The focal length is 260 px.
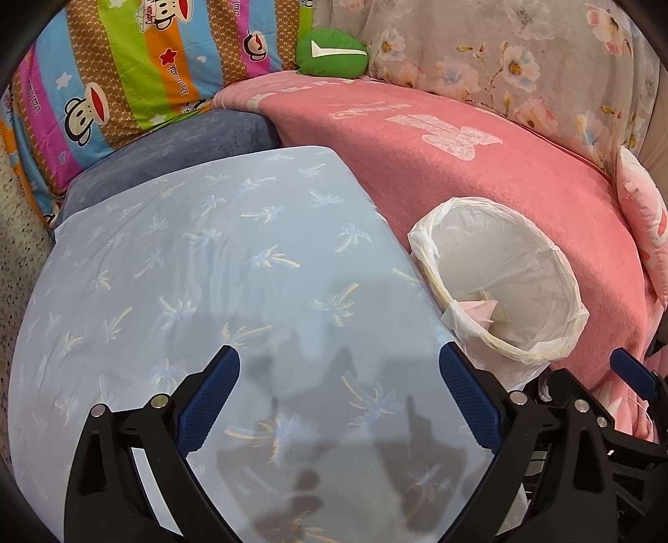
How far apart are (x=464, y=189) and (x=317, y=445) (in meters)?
0.396

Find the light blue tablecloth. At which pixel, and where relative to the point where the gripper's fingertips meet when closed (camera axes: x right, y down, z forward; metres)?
(209, 259), offset (-0.146, -0.050, 0.132)

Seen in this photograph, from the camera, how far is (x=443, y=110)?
61.3cm

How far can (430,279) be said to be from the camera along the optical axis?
239mm

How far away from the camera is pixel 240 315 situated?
0.220m

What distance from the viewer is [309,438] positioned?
15.6cm

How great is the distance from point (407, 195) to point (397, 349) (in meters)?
0.331

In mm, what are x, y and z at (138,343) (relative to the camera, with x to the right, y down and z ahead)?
(-198, 69, 189)

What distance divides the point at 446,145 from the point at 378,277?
1.062 feet

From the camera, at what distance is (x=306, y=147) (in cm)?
46.7

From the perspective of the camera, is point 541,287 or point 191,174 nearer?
point 541,287

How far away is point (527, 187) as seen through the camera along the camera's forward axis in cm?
34.4

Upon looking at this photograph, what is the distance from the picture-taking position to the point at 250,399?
172 millimetres

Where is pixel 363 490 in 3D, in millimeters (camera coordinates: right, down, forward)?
(16, 150, 131)

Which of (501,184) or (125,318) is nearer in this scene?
(125,318)

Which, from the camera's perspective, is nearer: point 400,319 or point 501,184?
point 400,319

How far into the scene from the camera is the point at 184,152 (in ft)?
1.807

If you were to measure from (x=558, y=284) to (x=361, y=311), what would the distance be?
0.972 ft
